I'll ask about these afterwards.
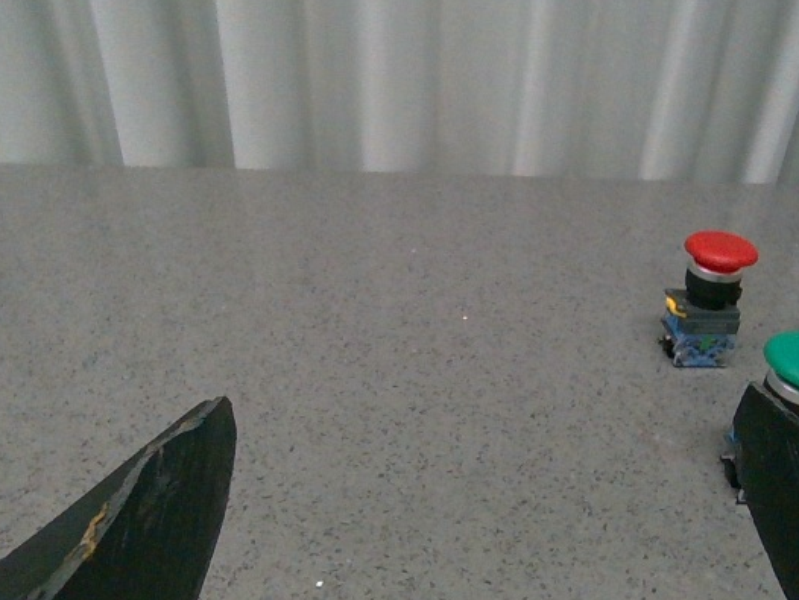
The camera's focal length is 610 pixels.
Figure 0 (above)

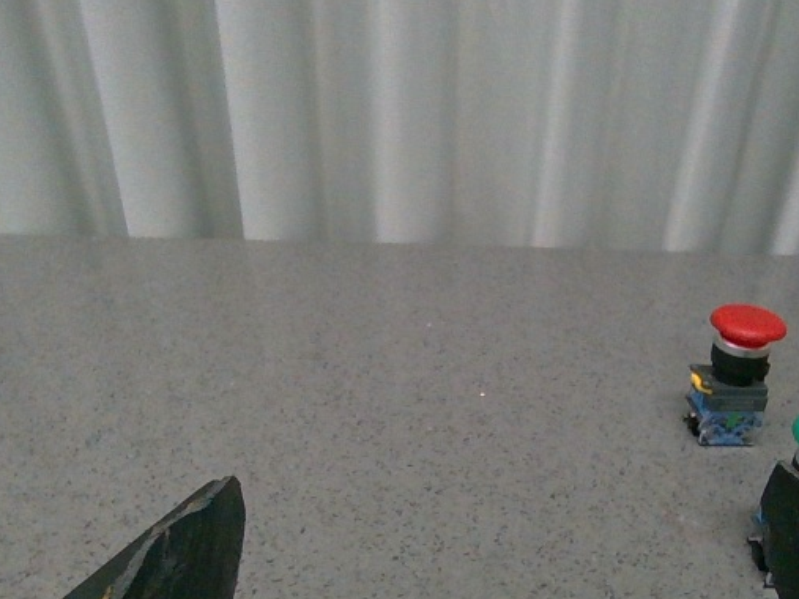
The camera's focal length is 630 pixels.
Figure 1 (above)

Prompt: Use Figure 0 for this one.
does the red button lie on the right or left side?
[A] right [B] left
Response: [A] right

